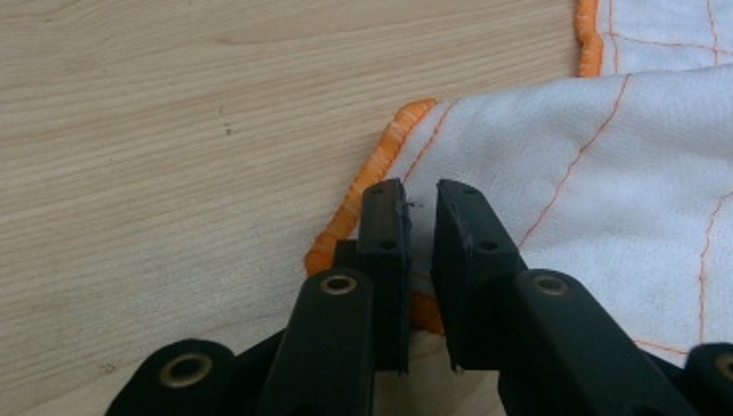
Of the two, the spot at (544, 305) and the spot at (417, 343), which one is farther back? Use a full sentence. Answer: Comparing the spot at (544, 305) with the spot at (417, 343), the object at greater depth is the spot at (417, 343).
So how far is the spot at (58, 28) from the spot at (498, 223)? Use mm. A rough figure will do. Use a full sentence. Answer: From the spot at (58, 28) to the spot at (498, 223) it is 167 millimeters.
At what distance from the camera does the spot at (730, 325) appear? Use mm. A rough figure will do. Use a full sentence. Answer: The depth of the spot at (730, 325) is 103 millimeters.
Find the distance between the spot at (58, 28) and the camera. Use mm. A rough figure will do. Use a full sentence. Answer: From the viewpoint of this photo, the spot at (58, 28) is 155 millimeters away.
